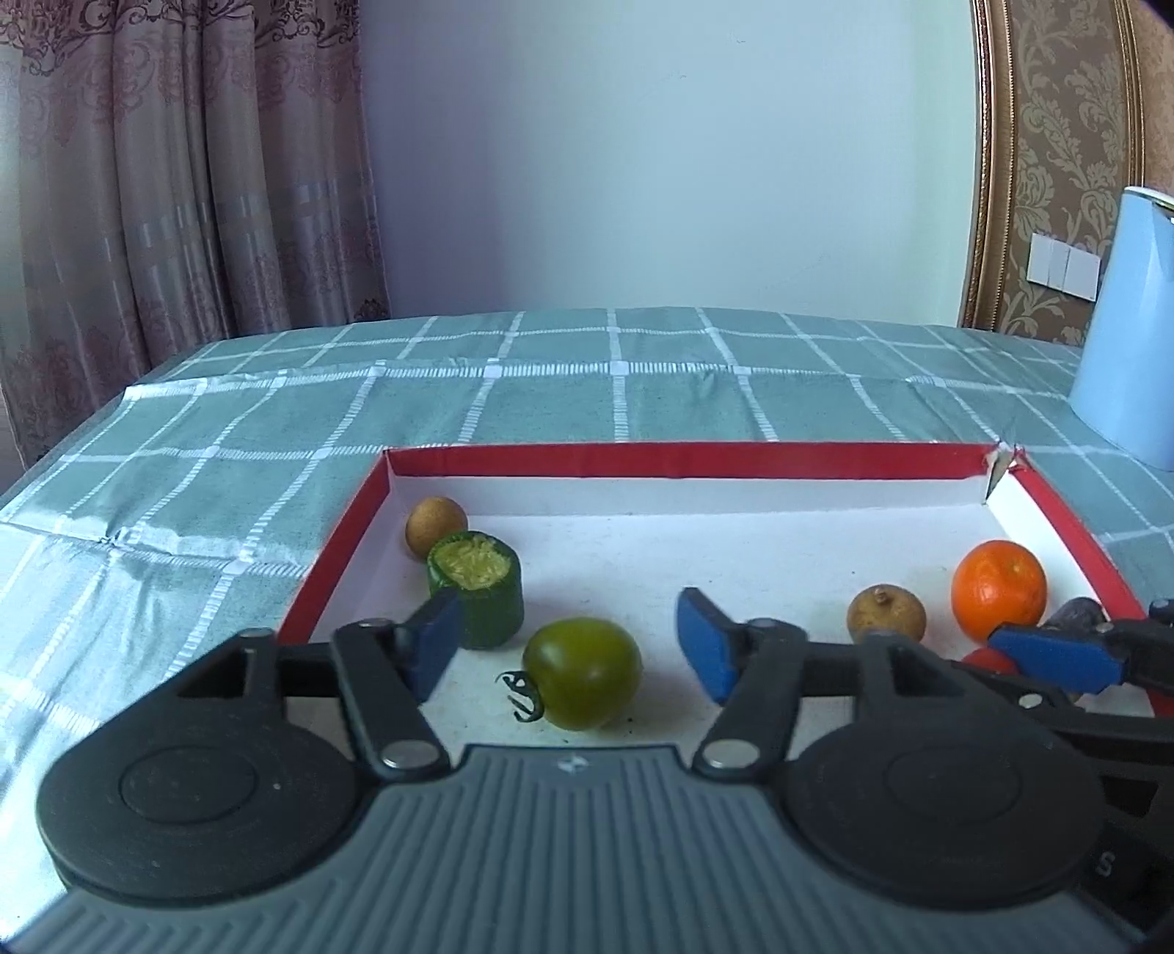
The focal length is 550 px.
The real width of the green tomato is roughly 3.1 cm.
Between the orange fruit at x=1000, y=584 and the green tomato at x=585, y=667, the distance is 15.7 cm.
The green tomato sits 14.1 cm from the camera.
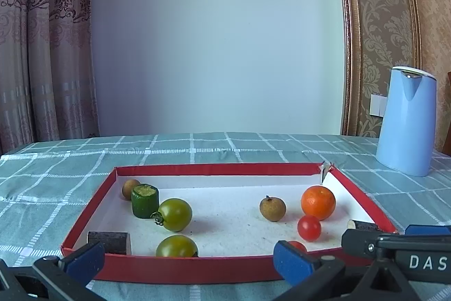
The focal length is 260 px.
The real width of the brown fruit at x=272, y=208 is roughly 3.0 cm.
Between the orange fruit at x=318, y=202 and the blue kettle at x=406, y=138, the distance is 35.5 cm.
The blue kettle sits 39.4 cm from the camera.
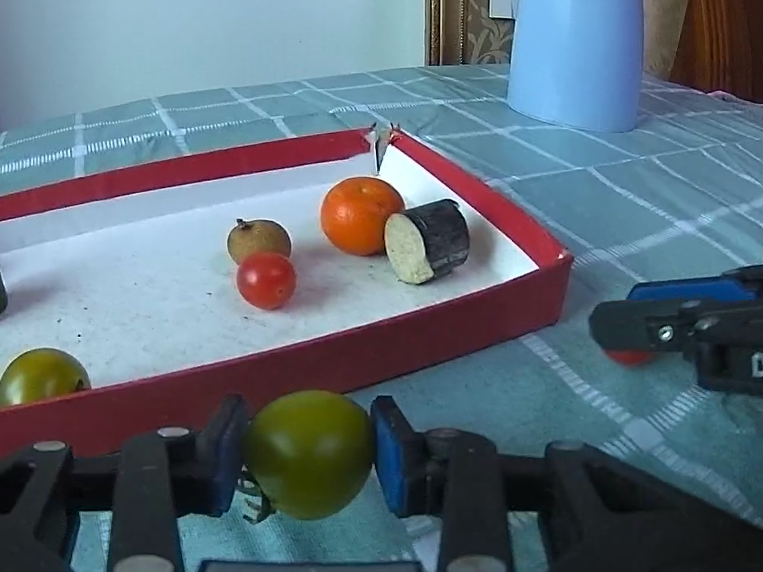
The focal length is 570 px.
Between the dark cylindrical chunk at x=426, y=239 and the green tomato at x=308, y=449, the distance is 14.5 cm.
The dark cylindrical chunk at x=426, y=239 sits 25.0 cm from the camera.
